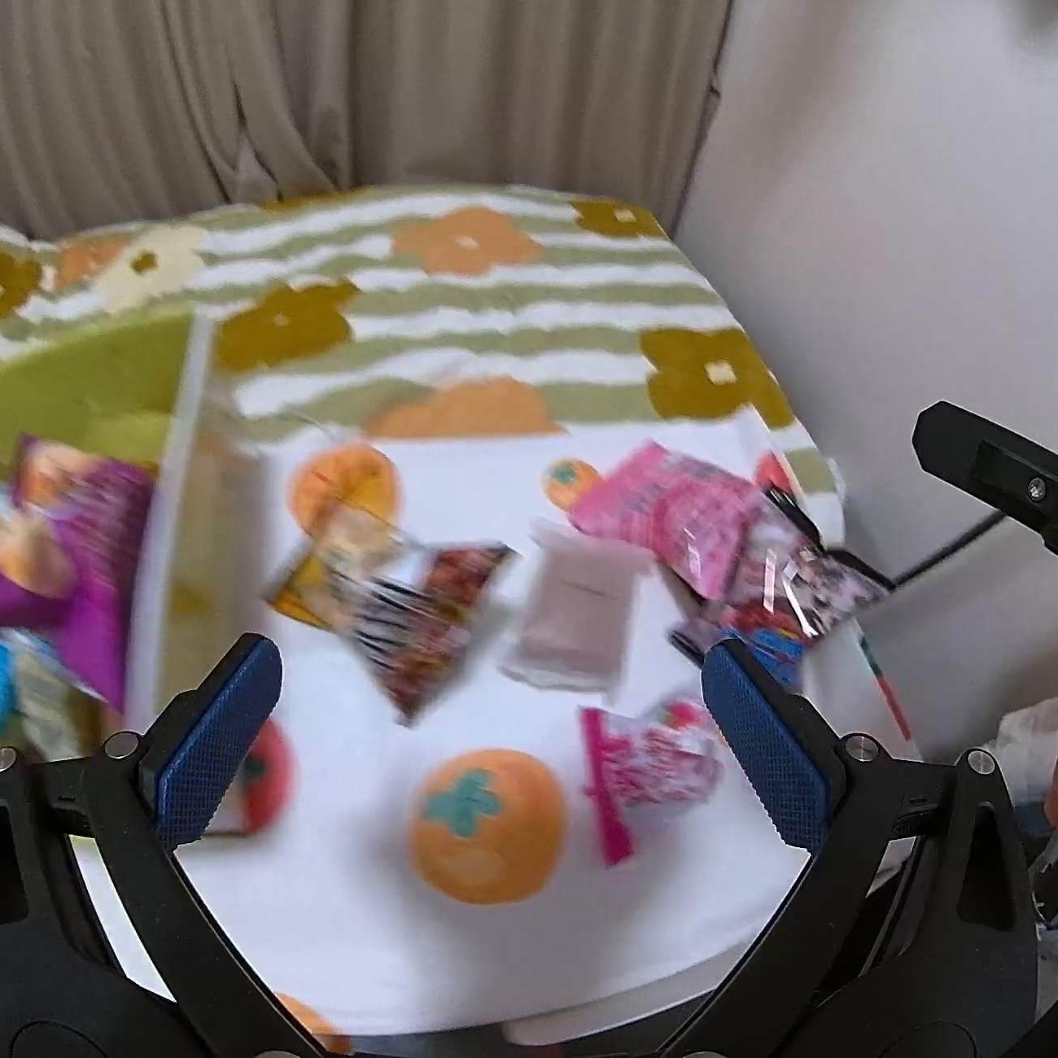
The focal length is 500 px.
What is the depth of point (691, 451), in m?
0.42
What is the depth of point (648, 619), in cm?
32.5
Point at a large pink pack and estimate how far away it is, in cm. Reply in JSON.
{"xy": [664, 504], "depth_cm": 33.6}
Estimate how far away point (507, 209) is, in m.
0.99
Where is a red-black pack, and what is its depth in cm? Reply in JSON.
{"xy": [429, 628], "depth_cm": 24.2}
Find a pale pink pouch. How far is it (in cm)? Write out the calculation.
Pixel: (576, 609)
Opposite edges: (525, 599), (631, 627)
Span in the image = sqrt((631 - 525)^2 + (627 - 599)^2) = 110 px
Real span ≈ 7.0 cm
Distance = focal length * real span / span in the image = 500 * 7.0 / 110 = 31.8 cm
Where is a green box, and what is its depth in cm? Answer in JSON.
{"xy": [88, 384], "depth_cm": 28.1}
